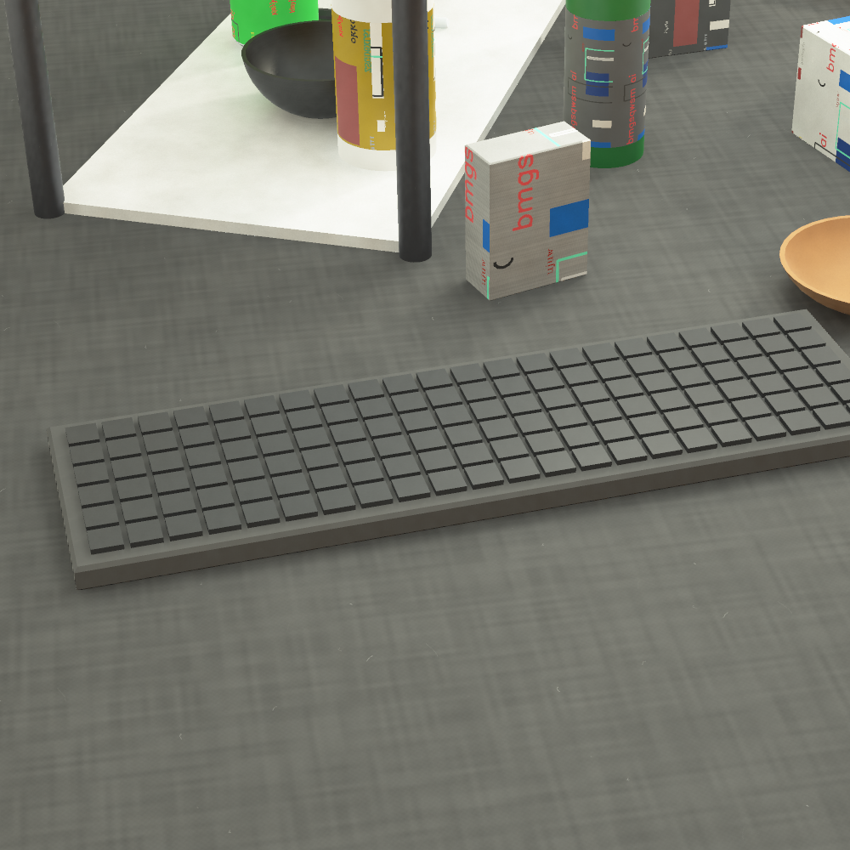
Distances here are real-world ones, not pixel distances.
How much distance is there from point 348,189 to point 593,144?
16.8cm

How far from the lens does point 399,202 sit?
1187mm

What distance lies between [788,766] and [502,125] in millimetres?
656

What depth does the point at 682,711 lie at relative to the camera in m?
0.855

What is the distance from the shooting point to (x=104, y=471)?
0.990 metres

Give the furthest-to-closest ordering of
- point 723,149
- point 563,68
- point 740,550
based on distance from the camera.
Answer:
1. point 563,68
2. point 723,149
3. point 740,550

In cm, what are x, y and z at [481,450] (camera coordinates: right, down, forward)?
(2.9, 1.3, 99.9)

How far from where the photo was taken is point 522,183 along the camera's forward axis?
1.130 meters

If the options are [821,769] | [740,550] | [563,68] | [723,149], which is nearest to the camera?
[821,769]

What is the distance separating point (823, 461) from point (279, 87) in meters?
0.503

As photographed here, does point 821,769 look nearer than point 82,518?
Yes

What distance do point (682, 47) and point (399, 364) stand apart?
19.14 inches

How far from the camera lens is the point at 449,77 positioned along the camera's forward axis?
1421 mm

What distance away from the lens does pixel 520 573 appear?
37.03 inches

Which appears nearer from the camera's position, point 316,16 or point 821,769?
point 821,769

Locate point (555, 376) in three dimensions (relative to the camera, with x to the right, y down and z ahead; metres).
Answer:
(0.071, -0.026, 1.058)

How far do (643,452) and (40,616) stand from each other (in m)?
0.311

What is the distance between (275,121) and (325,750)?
63.4cm

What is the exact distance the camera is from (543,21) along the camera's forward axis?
1.509 metres

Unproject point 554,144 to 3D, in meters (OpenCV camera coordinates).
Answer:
(0.075, -0.163, 1.132)

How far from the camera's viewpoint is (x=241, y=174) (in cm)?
129.4

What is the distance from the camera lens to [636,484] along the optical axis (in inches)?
38.90

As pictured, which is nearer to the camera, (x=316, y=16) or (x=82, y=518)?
(x=82, y=518)
